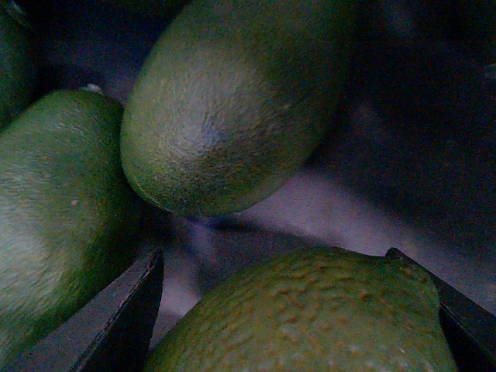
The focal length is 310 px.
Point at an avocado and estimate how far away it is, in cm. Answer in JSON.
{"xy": [231, 104], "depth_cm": 7.6}
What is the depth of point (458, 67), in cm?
12.1
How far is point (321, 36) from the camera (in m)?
0.08
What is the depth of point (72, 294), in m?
0.08
